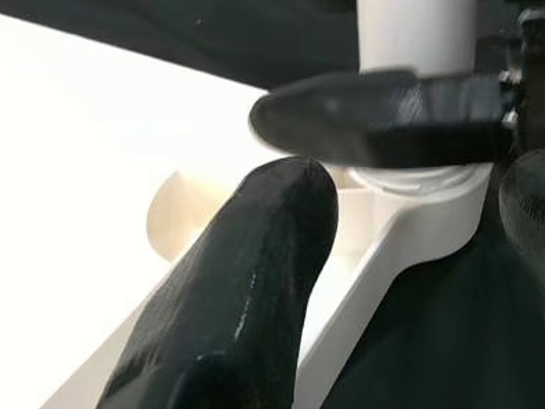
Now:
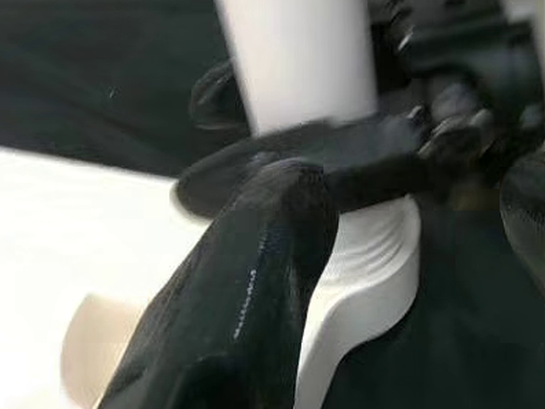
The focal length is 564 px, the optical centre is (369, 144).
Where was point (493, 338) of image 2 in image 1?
out of view
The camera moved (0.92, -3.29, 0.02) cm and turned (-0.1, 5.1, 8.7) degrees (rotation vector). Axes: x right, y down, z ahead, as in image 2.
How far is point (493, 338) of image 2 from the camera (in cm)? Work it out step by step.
In image 1: out of view, so can't triangulate
Depth by eye ≈ 23.3 cm
